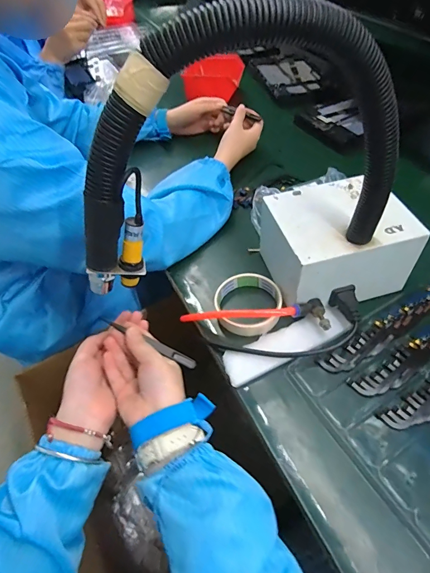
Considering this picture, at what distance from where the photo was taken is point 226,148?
2.093ft

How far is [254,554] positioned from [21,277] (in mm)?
507

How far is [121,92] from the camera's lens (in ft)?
0.770

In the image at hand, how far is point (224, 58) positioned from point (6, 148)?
0.697m

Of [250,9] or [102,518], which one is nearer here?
[250,9]

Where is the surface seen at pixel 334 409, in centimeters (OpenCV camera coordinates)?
(12.6, 13.0, 38.0)

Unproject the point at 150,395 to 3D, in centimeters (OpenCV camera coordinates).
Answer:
(-5.8, 9.8, 32.6)

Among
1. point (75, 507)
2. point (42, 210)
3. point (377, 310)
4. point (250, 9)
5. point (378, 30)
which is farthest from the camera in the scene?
point (378, 30)

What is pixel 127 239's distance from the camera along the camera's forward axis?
32.0 cm

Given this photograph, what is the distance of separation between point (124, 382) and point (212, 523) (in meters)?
0.160

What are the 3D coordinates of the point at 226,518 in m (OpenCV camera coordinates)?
(0.008, 0.166, 0.261)

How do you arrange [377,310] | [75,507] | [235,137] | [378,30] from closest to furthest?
[75,507]
[377,310]
[235,137]
[378,30]

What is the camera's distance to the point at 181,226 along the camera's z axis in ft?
1.689

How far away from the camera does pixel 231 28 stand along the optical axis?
8.76 inches

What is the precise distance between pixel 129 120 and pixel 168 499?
282mm

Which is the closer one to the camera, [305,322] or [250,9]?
[250,9]

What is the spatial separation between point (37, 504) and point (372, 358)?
358 mm

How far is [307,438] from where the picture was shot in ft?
1.228

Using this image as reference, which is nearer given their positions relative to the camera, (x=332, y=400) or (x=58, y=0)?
(x=332, y=400)

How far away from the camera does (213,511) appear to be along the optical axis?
26.4cm

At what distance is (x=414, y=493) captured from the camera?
332 millimetres

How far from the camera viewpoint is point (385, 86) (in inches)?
10.69

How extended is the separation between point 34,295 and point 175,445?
0.396 metres
